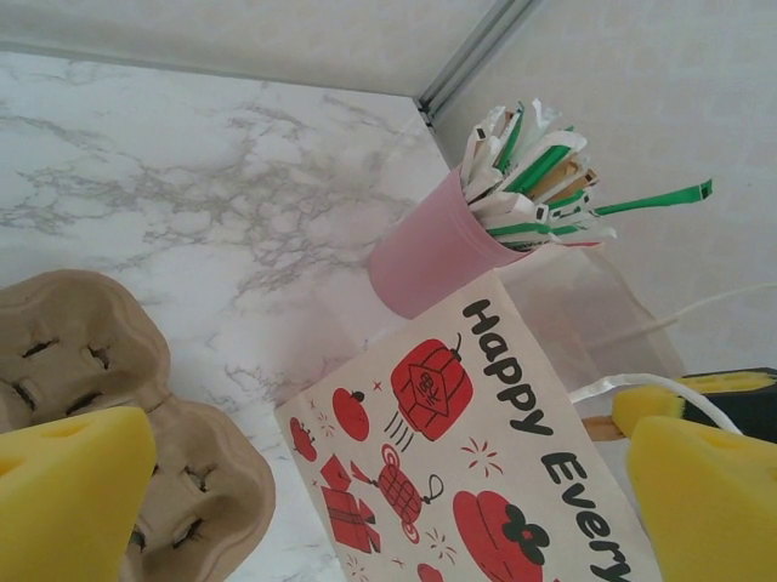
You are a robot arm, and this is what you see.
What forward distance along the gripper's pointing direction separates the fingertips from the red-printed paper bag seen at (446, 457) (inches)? 4.3 in.
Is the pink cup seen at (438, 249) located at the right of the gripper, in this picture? Yes
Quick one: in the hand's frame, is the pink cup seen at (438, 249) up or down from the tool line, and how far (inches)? The gripper's vertical error to the pink cup seen at (438, 249), expressed in its own frame, is 4.5 in down.
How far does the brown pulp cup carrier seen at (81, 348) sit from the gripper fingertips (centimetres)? About 30.7 cm.
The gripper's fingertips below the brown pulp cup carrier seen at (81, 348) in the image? Yes.
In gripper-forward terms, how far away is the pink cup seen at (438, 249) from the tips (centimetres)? Around 33.9 cm forward.
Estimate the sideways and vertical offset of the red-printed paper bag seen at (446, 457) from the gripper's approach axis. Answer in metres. To line the gripper up with the red-printed paper bag seen at (446, 457) in its own frame, it should move 0.029 m to the right and 0.133 m down.
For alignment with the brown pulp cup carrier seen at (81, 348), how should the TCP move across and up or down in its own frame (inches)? The gripper should go 8.3 in to the left and 4.8 in down.
